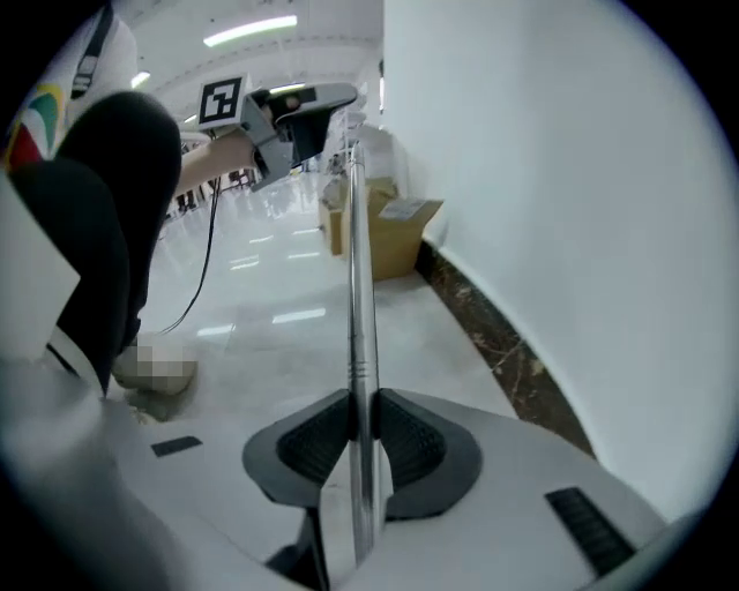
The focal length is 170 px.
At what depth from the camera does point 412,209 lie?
33.6cm

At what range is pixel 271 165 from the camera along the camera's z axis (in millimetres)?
179

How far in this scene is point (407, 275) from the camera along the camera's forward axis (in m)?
0.464

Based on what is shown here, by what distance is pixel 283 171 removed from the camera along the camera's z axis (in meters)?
0.194

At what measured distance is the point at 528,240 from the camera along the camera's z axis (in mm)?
208

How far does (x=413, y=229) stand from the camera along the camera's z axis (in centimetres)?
38.7
